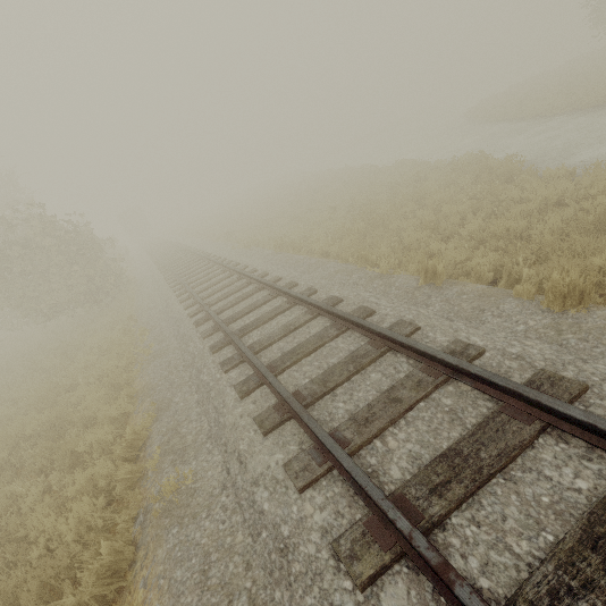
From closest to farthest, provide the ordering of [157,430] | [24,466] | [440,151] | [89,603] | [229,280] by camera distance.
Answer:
[89,603] → [157,430] → [24,466] → [229,280] → [440,151]

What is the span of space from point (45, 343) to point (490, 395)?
1770 centimetres

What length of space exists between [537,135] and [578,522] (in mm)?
17769

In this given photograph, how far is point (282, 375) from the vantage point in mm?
5363

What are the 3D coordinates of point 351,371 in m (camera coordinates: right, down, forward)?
(0.60, 0.86, 4.68)

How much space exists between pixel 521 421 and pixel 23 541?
6.45 metres

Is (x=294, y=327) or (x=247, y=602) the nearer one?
(x=247, y=602)

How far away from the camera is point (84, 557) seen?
4.05 metres

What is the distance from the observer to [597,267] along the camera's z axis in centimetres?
510

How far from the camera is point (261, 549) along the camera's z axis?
3233 mm

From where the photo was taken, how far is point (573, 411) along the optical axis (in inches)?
113

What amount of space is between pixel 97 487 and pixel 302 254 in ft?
27.7

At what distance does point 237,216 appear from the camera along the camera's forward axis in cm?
2976

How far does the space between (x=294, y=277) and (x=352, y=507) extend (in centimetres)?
654

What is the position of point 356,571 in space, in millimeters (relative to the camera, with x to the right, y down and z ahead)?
(367, 1868, 2633)

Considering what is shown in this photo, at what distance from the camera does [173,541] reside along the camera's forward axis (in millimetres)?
3696

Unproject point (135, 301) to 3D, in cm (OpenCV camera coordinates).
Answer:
(-757, -9, 1599)

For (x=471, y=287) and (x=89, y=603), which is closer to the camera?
(x=89, y=603)

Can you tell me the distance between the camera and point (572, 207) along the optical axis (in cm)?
742

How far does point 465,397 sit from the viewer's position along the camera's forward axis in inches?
145

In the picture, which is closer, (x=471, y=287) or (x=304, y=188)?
(x=471, y=287)

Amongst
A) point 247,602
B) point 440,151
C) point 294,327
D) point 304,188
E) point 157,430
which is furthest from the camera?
point 304,188
